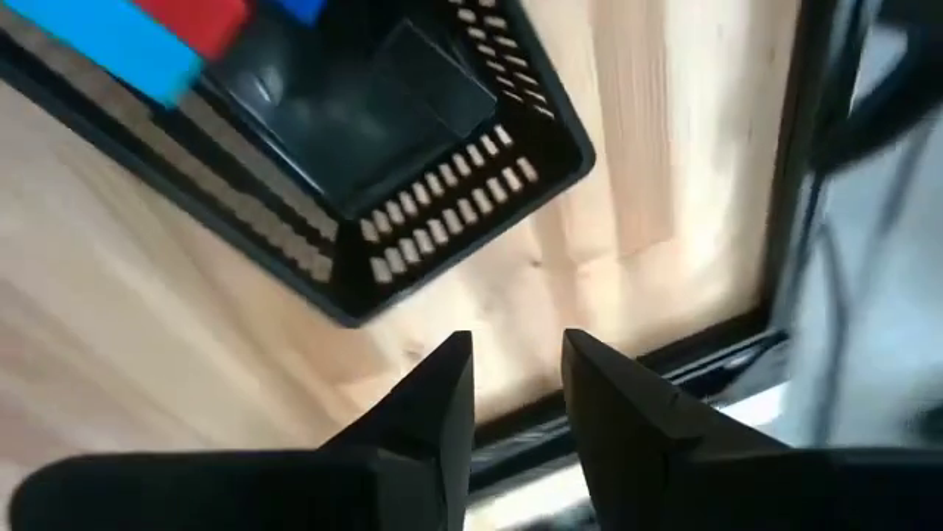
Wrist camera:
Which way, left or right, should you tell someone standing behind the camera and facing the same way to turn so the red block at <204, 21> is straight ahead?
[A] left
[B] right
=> [A] left
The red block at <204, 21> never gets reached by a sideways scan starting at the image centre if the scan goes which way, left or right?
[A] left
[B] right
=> [B] right
